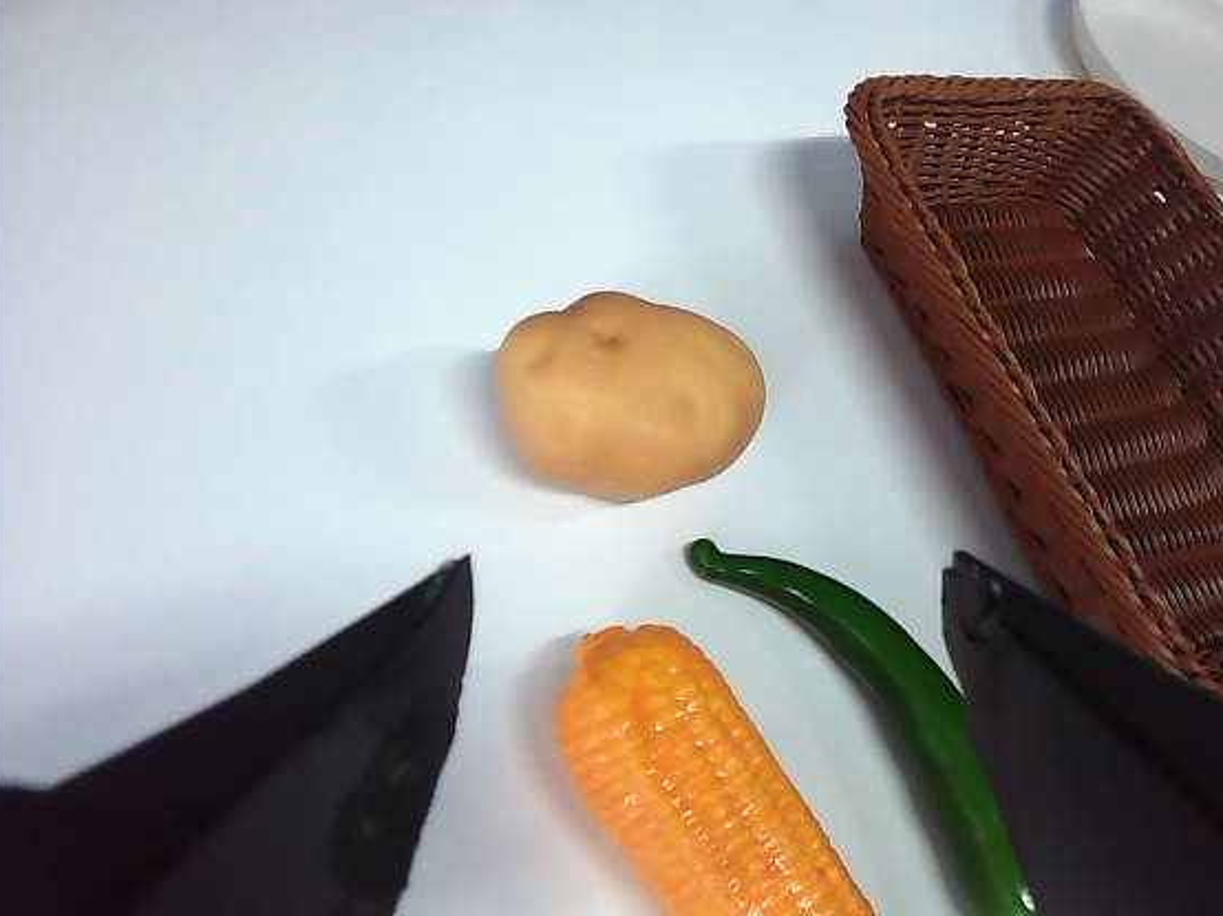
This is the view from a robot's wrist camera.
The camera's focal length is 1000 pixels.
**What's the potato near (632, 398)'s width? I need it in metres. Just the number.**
0.083

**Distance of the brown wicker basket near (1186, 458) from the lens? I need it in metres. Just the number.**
0.431

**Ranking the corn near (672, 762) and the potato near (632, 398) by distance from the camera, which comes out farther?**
potato

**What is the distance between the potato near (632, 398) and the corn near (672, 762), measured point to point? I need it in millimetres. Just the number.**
104

